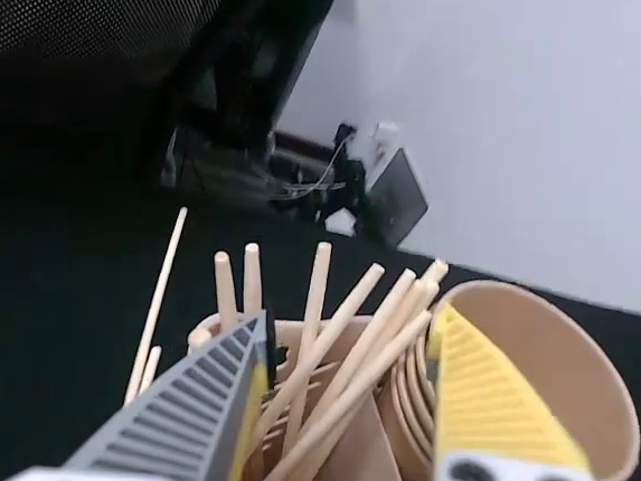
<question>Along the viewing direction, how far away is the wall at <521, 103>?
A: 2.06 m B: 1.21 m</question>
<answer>B</answer>
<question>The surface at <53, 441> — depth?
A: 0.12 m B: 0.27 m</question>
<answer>B</answer>
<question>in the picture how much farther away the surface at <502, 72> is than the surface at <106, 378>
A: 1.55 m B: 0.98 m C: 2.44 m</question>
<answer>B</answer>
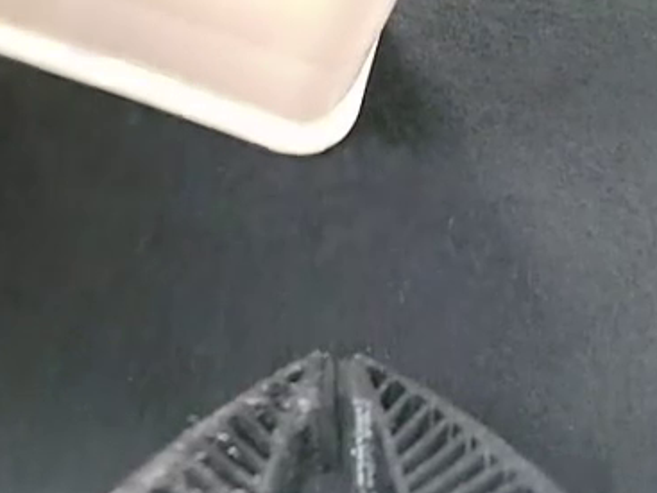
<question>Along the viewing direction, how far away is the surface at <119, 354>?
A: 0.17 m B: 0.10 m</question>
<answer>A</answer>
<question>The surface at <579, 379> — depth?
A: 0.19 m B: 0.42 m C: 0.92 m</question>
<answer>A</answer>
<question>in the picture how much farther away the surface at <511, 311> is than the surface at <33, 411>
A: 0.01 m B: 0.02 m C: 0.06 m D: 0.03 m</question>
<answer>D</answer>
